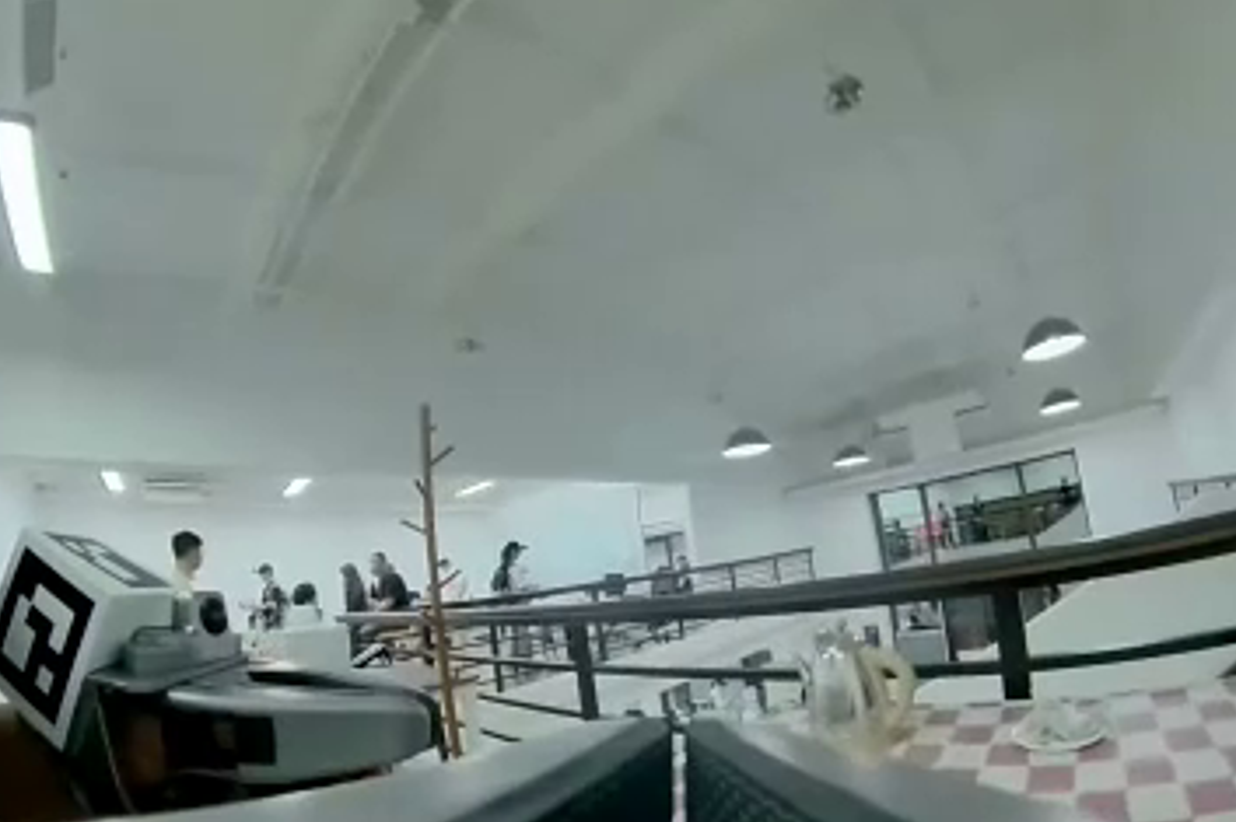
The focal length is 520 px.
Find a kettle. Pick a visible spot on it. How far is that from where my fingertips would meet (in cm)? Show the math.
Where the fingertips would meet: at (650, 713), depth ≈ 10.7 cm
Kettle: at (859, 687), depth ≈ 88.0 cm
Ahead = object depth - fingertip depth = 88.0 - 10.7 = 77.3 cm
Right of the fingertips ≈ 32.5 cm
Down from the fingertips ≈ 34.5 cm
Total distance = √(ahead² + right² + down²) = √(77.3² + 32.5² + 34.5²) = 90.7 cm
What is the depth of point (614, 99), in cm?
268.1
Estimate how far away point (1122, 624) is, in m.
1.88
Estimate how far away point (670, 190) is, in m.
3.46
